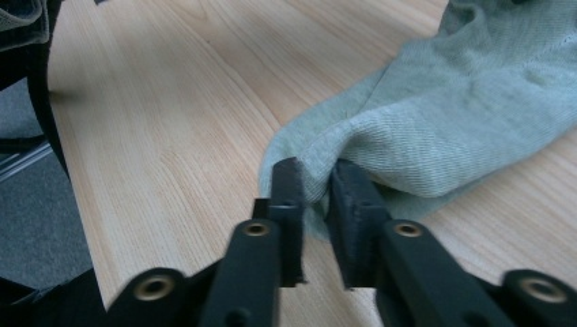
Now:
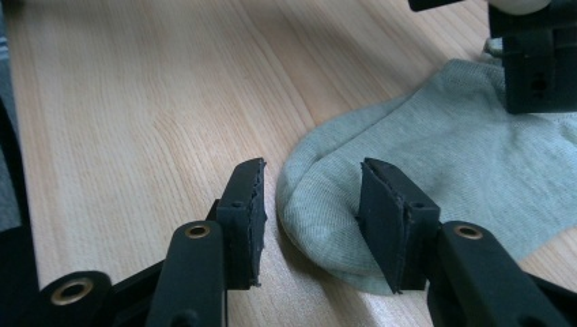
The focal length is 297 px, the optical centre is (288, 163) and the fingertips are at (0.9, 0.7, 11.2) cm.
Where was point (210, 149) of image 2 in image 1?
[203, 167]
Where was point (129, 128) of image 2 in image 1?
[144, 166]
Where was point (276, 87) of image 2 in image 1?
[248, 107]
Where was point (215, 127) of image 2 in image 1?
[205, 150]
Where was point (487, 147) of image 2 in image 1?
[446, 101]
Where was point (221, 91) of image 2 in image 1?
[206, 121]
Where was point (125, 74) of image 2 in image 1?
[136, 127]
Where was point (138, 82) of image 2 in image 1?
[145, 131]
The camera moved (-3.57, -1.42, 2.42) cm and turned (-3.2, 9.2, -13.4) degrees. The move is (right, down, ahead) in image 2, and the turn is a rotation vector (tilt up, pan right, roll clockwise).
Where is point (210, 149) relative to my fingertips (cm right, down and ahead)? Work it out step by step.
Match in image 1: (203, 167)
Lens distortion: small
Without the rotation = (203, 167) rotated by (3.2, -9.2, 13.4) degrees = (152, 123)
Shift in x = 152 - 210 = -58 px
Pixels from centre = 152 - 288 = -136 px
Depth = (focal length × move right - pixels from centre × move ahead) / shift = (297 × (-3.57) - (-136) × 2.42) / (-58) = (-1060.29 - (-329.12)) / (-58) = -731.17 / (-58) = 12.6 cm
Right of the camera = (x - centre x) × depth / focal length = (210 - 288) × 12.6 / 297 = -3.3 cm
Down from the camera = (y - centre y) × depth / focal length = (149 - 163) × 12.6 / 297 = -0.6 cm
From the fingertips = (right, down, depth) - fingertips = (-3.3, -0.6, 12.6) - (0.9, 0.7, 11.2) = (-4.2, -1.3, 1.4) cm
Is that point where the fingertips would close? no
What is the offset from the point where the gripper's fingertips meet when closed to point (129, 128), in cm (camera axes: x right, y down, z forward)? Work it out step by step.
Match in image 1: (144, 166)
Lens distortion: small
Without the rotation = (144, 166) rotated by (3.2, -9.2, 13.4) degrees = (85, 106)
Shift in x = 85 - 129 = -44 px
Pixels from centre = 85 - 288 = -203 px
Depth = (focal length × move right - pixels from centre × move ahead) / shift = (297 × (-3.57) - (-203) × 2.42) / (-44) = (-1060.29 - (-491.26)) / (-44) = -569.03 / (-44) = 12.9 cm
Right of the camera = (x - centre x) × depth / focal length = (129 - 288) × 12.9 / 297 = -6.9 cm
Down from the camera = (y - centre y) × depth / focal length = (128 - 163) × 12.9 / 297 = -1.5 cm
From the fingertips = (right, down, depth) - fingertips = (-6.9, -1.5, 12.9) - (0.9, 0.7, 11.2) = (-7.8, -2.2, 1.7) cm
Is that point where the fingertips would close? no
